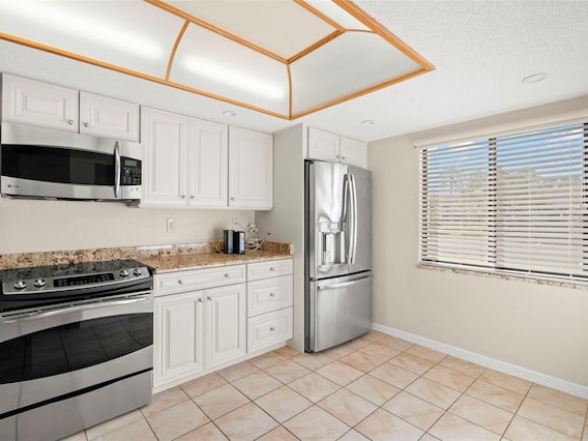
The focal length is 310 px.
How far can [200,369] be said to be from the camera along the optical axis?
248cm

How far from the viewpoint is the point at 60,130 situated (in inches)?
81.6

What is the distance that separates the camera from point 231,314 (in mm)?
2675

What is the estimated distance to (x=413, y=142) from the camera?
131 inches

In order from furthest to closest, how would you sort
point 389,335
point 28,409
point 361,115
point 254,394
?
point 389,335 → point 361,115 → point 254,394 → point 28,409

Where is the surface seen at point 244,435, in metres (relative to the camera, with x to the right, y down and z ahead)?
(-0.31, 1.34, 1.90)

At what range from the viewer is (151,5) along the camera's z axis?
69.1 inches

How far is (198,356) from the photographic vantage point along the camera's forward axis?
2.46 metres

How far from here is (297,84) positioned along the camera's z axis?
2.58 meters

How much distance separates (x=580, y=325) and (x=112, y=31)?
3.84 metres

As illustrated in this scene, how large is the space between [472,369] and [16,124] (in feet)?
13.1

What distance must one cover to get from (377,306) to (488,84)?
251 cm

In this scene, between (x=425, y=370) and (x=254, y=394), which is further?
(x=425, y=370)

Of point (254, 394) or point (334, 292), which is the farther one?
point (334, 292)

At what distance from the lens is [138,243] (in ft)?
8.91

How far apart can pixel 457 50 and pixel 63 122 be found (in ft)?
8.35

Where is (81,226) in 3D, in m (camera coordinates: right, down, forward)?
(-1.71, 0.05, 2.42)

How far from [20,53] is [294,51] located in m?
1.70

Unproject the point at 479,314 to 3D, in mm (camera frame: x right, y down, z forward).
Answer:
(1729, 874, 2919)

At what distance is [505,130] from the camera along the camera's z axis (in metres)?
2.71

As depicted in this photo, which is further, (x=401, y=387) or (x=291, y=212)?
(x=291, y=212)

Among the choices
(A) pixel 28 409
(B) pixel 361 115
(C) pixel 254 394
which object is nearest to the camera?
(A) pixel 28 409

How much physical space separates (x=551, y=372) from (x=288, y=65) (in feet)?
10.7
